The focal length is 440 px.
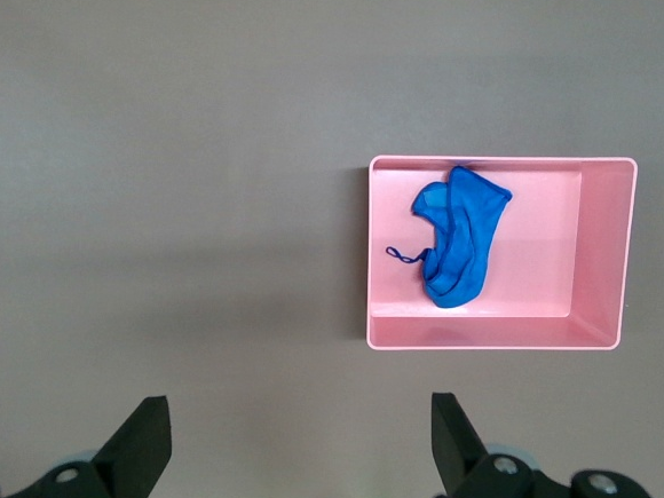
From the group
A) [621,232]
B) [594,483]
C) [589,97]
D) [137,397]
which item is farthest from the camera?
[137,397]

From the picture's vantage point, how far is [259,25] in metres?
0.592

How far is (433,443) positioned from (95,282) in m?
0.632

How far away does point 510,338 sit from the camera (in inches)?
23.36

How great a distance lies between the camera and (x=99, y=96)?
1.996ft

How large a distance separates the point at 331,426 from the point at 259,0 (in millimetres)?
625

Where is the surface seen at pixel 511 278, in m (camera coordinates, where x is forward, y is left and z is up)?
(0.651, -0.263, -0.044)

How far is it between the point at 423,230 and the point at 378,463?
1.216 feet

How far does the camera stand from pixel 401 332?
2.011 ft

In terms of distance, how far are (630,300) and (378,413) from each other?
411 millimetres

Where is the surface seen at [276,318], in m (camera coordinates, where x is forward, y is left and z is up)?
(0.659, 0.082, -0.103)

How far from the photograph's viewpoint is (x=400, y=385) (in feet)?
2.216

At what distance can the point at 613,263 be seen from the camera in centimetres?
57.3

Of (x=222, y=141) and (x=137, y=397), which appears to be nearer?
(x=222, y=141)

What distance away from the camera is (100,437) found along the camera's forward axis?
27.24 inches

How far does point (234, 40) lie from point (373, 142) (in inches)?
9.28

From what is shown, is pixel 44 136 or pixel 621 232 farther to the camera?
pixel 44 136

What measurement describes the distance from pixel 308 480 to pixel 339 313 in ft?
0.914

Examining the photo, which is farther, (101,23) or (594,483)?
(101,23)

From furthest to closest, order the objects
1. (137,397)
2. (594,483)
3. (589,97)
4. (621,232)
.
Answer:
1. (137,397)
2. (589,97)
3. (621,232)
4. (594,483)

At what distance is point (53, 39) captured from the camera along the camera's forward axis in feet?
1.955

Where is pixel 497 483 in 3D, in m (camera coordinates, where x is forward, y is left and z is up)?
(0.099, -0.037, -0.052)

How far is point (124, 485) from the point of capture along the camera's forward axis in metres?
0.118
